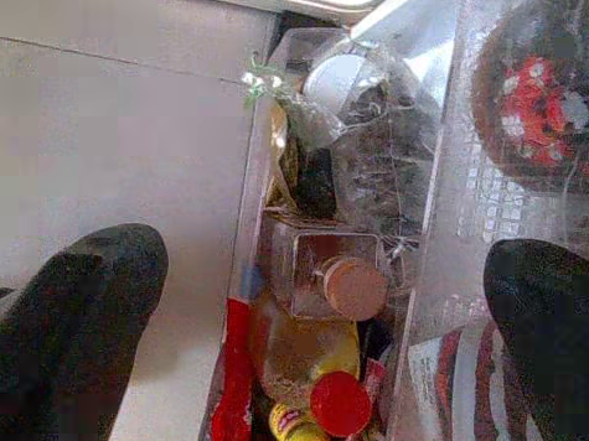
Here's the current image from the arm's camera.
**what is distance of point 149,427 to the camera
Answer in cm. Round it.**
52 centimeters

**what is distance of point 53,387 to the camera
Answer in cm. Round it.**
6 centimeters

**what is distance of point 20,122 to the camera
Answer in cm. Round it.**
44 centimeters

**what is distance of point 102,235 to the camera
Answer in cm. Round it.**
9 centimeters

